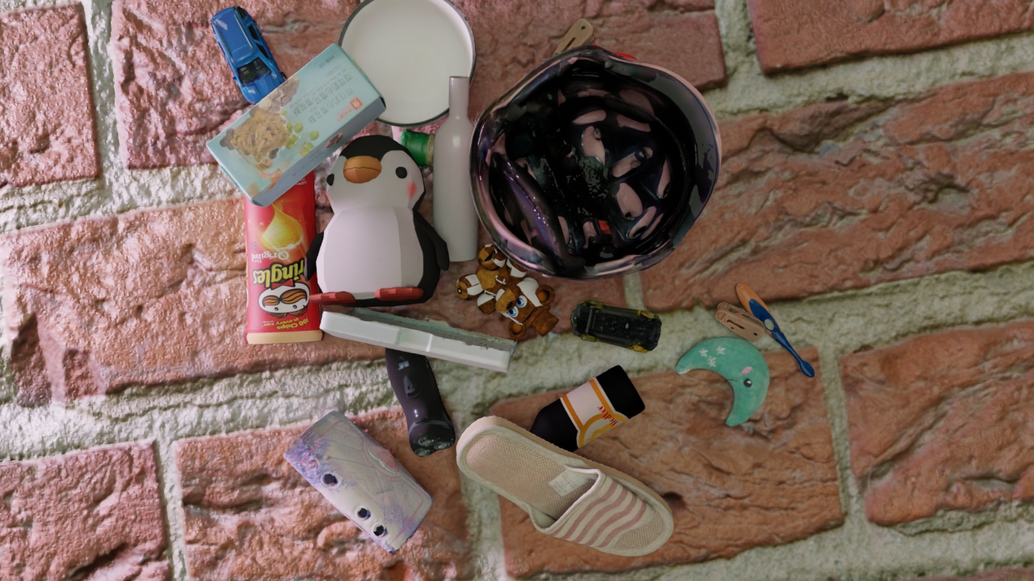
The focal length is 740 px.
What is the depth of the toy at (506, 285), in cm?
83.6
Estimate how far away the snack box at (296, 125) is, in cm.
77.2
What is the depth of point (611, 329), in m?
0.833
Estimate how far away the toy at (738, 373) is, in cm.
84.4
